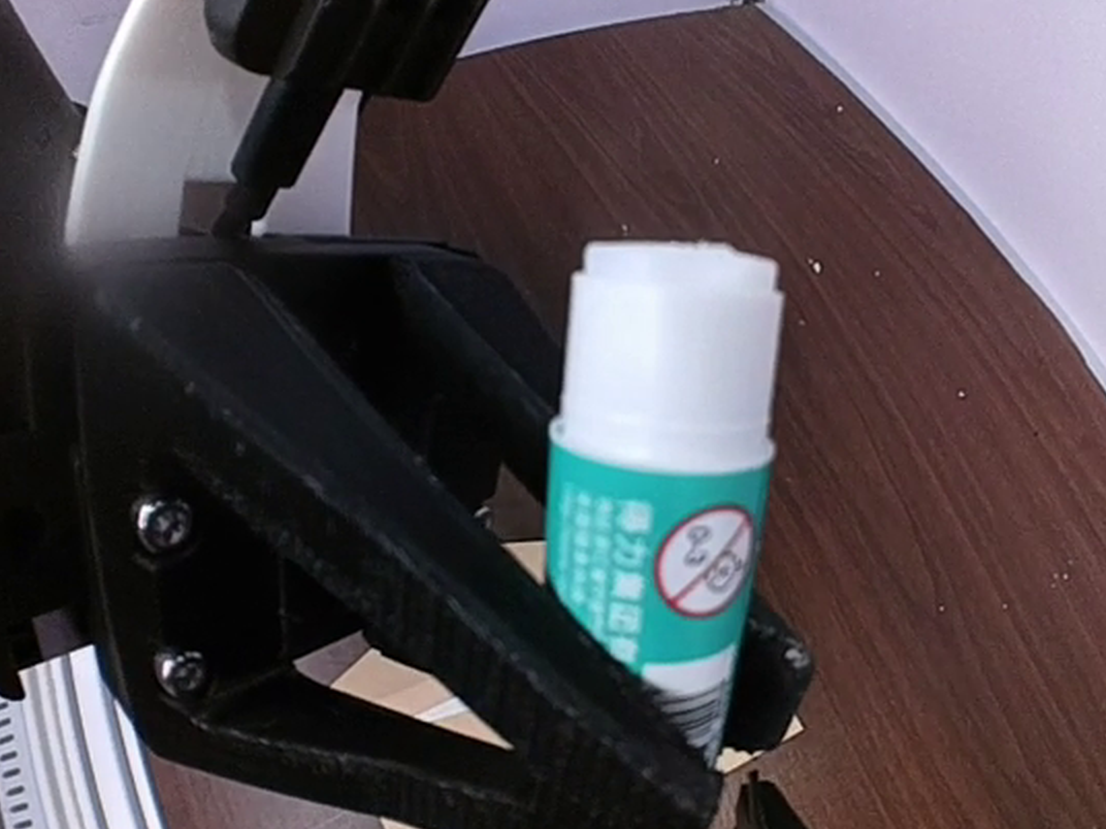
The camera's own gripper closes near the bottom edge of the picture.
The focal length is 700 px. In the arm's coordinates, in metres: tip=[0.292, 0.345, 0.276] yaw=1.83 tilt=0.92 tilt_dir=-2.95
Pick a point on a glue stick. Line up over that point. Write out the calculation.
Glue stick: at (659, 467)
Where the gripper would land: (642, 817)
Error right in the image ≈ -0.003 m
Error up in the image ≈ 0.028 m
Image right, in the arm's axes = (cos(yaw), sin(yaw)) = (cos(1.83), sin(1.83)) = (-0.256, 0.967)
Image up, in the arm's axes = (-sin(yaw), cos(yaw)) = (-0.967, -0.256)
Move = error right · image right + error up · image up = -0.003 · (-0.256, 0.967) + 0.028 · (-0.967, -0.256) = (-0.026, -0.010) m
Target = tip + move = (0.292, 0.345) + (-0.026, -0.010) = (0.266, 0.335) m
Length of the move = √((-0.026)² + (-0.010)²) = 0.028 m
Lined up already (within 0.02 m)? 0.028 ≥ 0.02, so no
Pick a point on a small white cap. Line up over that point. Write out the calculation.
Small white cap: at (673, 328)
Where the gripper would land: (642, 817)
Error right in the image ≈ -0.002 m
Error up in the image ≈ 0.036 m
Image right, in the arm's axes = (cos(yaw), sin(yaw)) = (cos(1.83), sin(1.83)) = (-0.256, 0.967)
Image up, in the arm's axes = (-sin(yaw), cos(yaw)) = (-0.967, -0.256)
Move = error right · image right + error up · image up = -0.002 · (-0.256, 0.967) + 0.036 · (-0.967, -0.256) = (-0.034, -0.011) m
Target = tip + move = (0.292, 0.345) + (-0.034, -0.011) = (0.258, 0.334) m
Length of the move = √((-0.034)² + (-0.011)²) = 0.036 m
Lined up already (within 0.02 m)? 0.036 ≥ 0.02, so no
